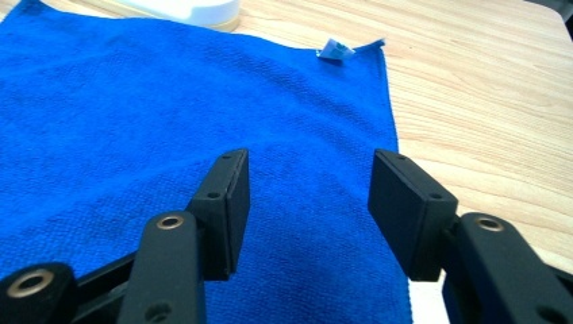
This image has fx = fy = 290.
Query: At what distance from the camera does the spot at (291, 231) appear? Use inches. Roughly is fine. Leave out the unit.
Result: 6
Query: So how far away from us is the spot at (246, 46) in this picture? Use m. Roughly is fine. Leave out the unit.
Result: 0.23
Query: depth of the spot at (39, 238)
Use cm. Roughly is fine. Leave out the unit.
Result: 12
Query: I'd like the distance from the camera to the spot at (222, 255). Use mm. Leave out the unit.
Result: 80
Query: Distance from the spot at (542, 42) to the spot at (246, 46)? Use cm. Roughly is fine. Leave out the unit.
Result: 31
